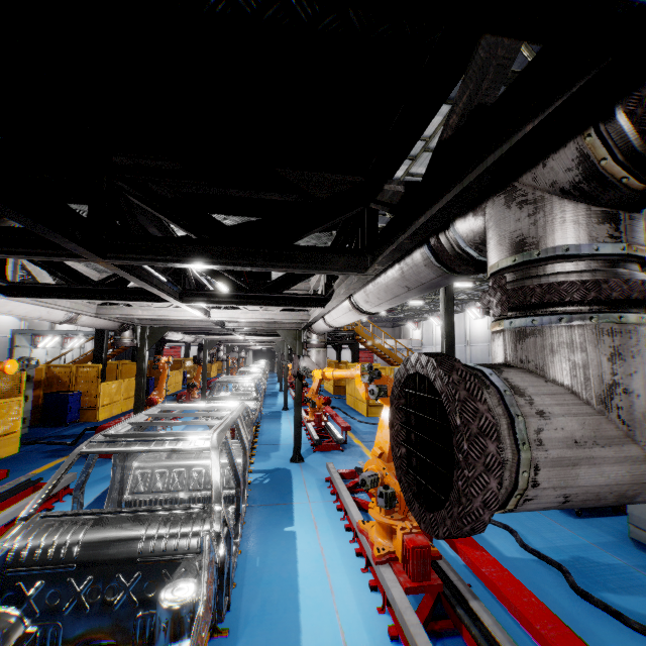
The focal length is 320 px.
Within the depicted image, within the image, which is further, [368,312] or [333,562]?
[333,562]

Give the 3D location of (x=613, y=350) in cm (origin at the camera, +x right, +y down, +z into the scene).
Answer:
(90, 9, 100)

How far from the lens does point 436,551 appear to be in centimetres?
379

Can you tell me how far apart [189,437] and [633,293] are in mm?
3747

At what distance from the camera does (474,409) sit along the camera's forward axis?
2.93ft

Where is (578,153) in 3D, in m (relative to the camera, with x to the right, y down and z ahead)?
(0.77, -0.51, 0.97)

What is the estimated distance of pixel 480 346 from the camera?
3525 centimetres

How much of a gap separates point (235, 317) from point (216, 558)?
4278 mm

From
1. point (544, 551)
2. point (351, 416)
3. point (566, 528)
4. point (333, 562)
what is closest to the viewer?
point (333, 562)

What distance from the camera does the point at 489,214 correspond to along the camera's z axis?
1343mm

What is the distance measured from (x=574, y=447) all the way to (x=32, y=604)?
3699 mm

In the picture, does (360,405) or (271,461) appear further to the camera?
(360,405)

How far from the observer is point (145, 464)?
5.01 meters

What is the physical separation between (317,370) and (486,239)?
4.25 meters

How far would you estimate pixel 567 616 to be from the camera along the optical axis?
11.3ft

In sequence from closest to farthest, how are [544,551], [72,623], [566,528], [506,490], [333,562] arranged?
[506,490], [72,623], [333,562], [544,551], [566,528]

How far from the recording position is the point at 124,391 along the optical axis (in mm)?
15062

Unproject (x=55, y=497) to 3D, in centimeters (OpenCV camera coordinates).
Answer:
(-488, 317, 588)

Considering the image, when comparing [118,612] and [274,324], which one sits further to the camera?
[274,324]

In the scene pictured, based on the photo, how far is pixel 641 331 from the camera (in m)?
1.02

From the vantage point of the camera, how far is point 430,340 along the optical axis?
46.6m

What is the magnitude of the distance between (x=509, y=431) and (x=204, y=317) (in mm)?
5629

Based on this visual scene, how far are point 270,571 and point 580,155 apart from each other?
16.5 ft
